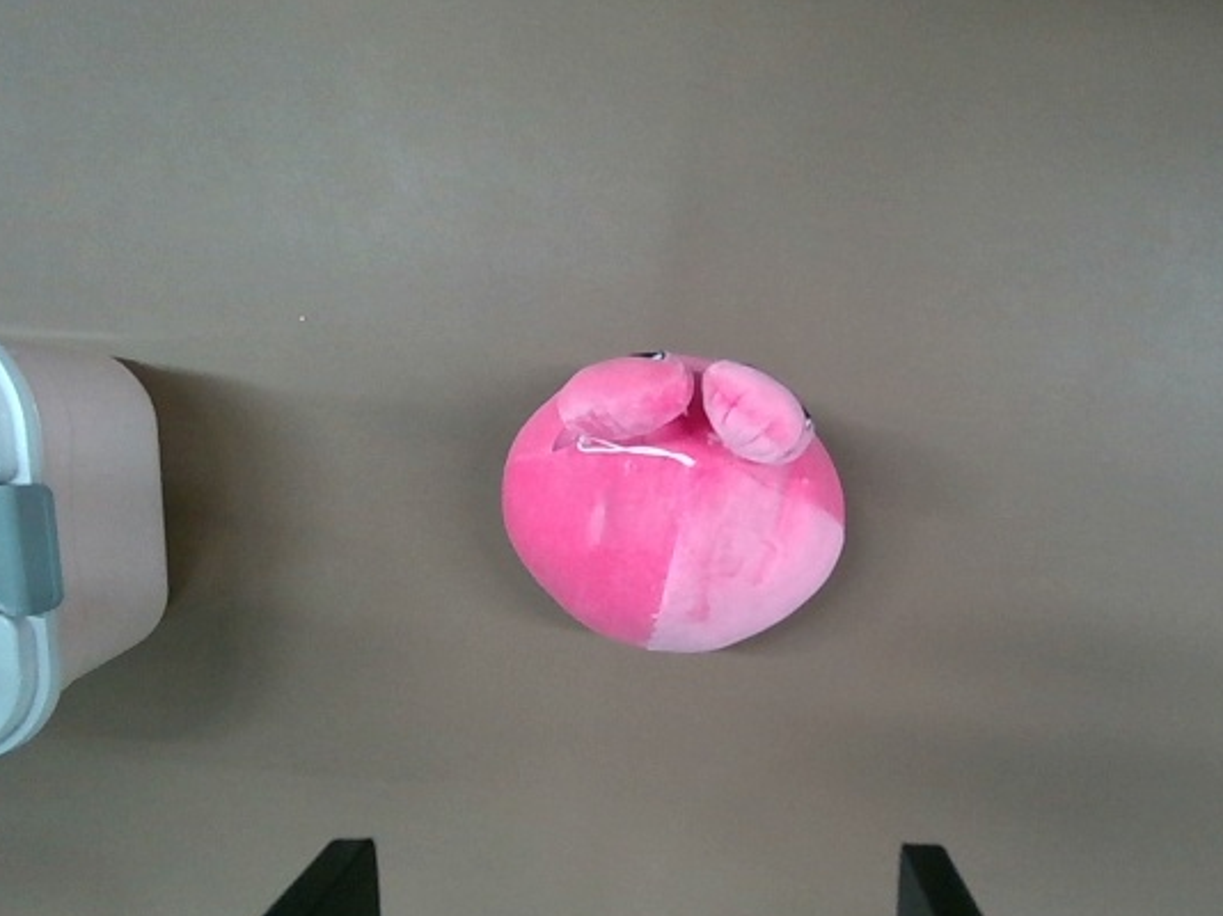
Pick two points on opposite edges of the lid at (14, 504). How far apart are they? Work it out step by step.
Actual size ≈ 19.7 cm
Endpoints: (14, 365), (14, 745)
Apparent size = 745 - 365 = 380 px
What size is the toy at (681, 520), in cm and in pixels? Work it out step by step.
Actual size ≈ 16.3 cm
Endpoints: (602, 362), (740, 639)
Apparent size = sqrt((740 - 602)^2 + (639 - 362)^2) = 309 px
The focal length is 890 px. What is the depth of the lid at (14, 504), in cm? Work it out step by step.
Distance from the camera = focal length * actual size / apparent size = 890 * 19.7 / 380 = 46.1 cm
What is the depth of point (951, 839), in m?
0.59
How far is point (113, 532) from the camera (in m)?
0.51
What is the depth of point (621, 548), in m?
0.44
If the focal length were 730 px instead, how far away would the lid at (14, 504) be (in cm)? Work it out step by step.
Distance from the camera = focal length * actual size / apparent size = 730 * 19.7 / 380 = 37.8 cm
